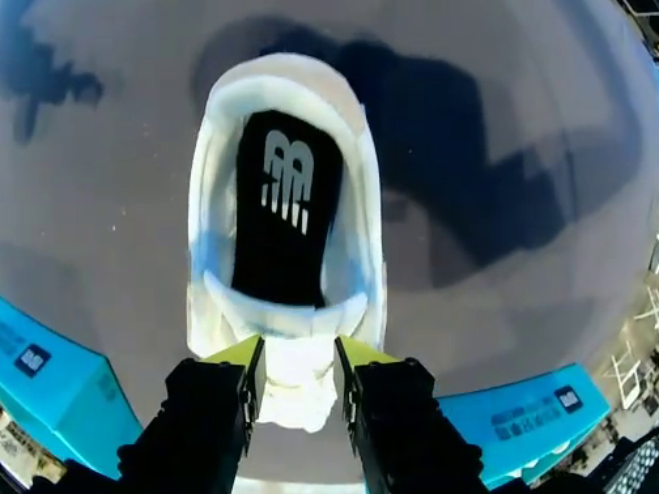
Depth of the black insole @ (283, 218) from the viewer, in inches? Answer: I'd estimate 6.3 inches.
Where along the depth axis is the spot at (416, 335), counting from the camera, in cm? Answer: I'd estimate 25.1 centimetres.
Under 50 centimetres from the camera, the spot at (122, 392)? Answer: yes
